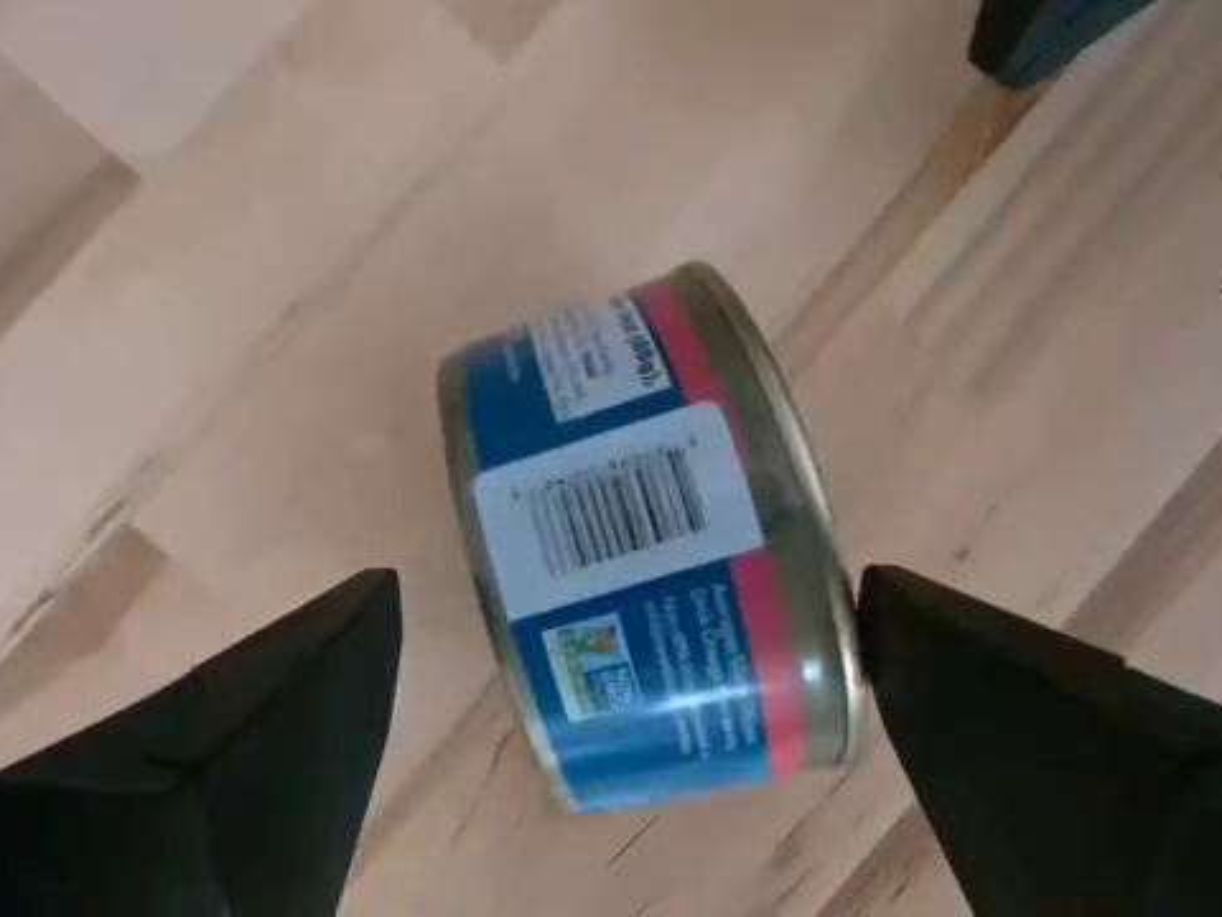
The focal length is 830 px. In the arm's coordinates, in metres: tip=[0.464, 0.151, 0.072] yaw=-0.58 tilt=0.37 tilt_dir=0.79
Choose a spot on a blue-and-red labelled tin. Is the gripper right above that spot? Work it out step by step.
Blue-and-red labelled tin: pixel (635, 475)
Going straight down, the gripper lands at: (643, 598)
Error right in the image ≈ -0.004 m
Error up in the image ≈ 0.017 m
Image right, in the arm's axes = (cos(yaw), sin(yaw)) = (cos(-0.58), sin(-0.58)) = (0.836, -0.548)
Image up, in the arm's axes = (-sin(yaw), cos(yaw)) = (0.548, 0.836)
Move = error right × image right + error up × image up = -0.004 × (0.836, -0.548) + 0.017 × (0.548, 0.836) = (0.006, 0.016) m
Target = tip + move = (0.464, 0.151) + (0.006, 0.016) = (0.470, 0.167) m
Length of the move = √(0.006² + 0.016²) = 0.017 m
Lined up (within 0.02 m)? 0.017 < 0.02, so yes
